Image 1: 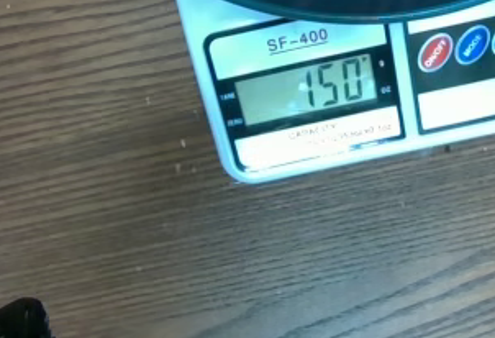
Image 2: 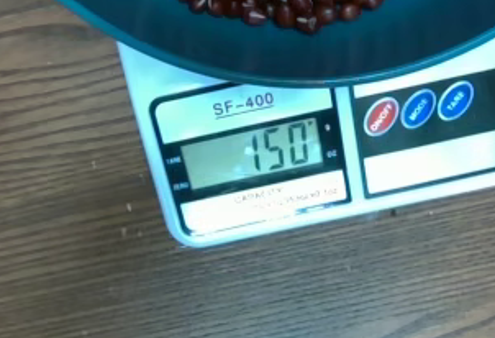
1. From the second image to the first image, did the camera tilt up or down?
down
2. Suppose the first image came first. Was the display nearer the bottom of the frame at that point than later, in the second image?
no
